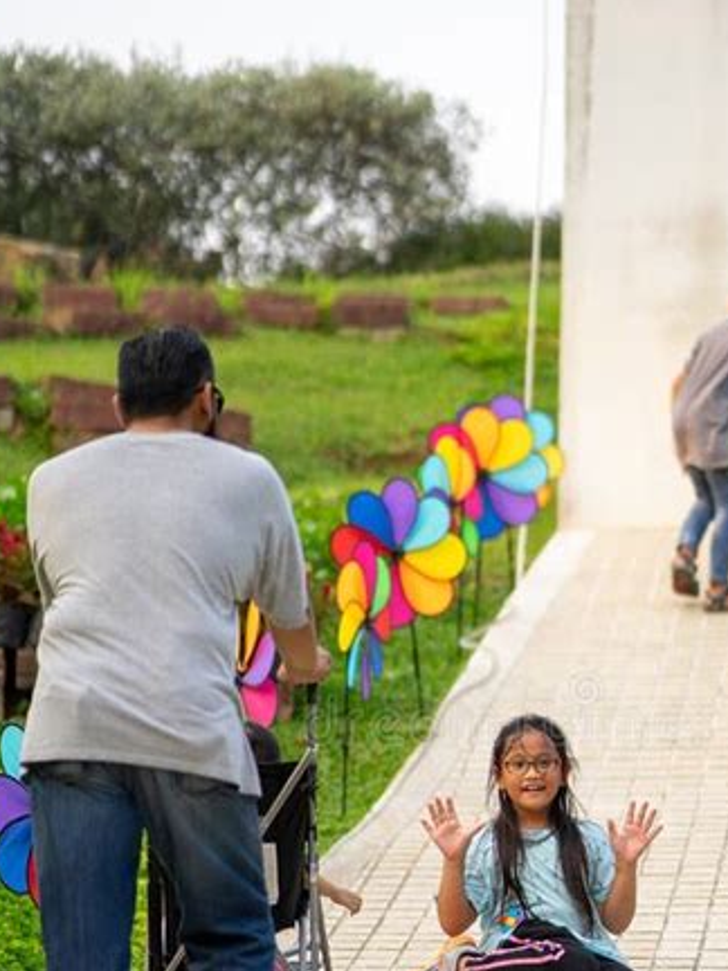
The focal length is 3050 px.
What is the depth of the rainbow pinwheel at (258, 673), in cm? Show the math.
Edges: (253, 603), (259, 727)
Actual span ≈ 36.3 cm
Span in pixels = sqrt((259 - 253)^2 + (727 - 603)^2) = 124 px
Distance = focal length * actual span / span in pixels = 3050 * 36.3 / 124 = 892.9 cm
